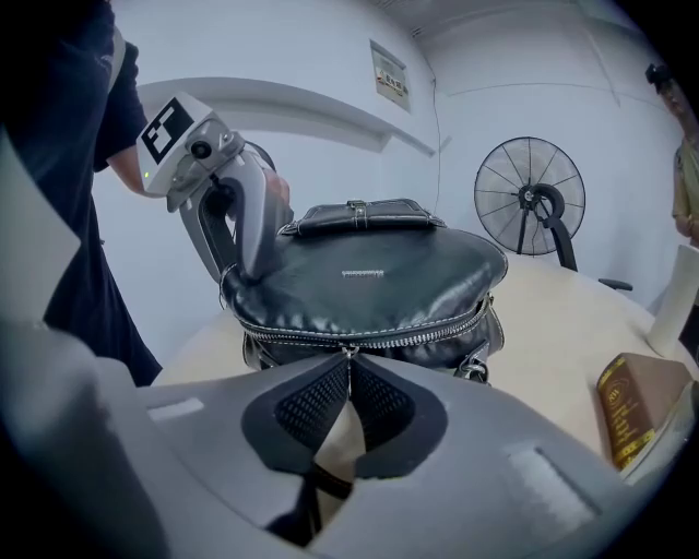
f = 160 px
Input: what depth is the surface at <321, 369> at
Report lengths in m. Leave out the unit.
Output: 0.079
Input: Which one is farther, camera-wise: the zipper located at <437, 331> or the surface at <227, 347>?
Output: surface at <227, 347>
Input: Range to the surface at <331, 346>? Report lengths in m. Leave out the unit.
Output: 0.106
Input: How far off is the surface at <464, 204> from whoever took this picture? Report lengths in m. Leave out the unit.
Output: 1.175
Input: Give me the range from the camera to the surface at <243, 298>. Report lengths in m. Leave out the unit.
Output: 0.111
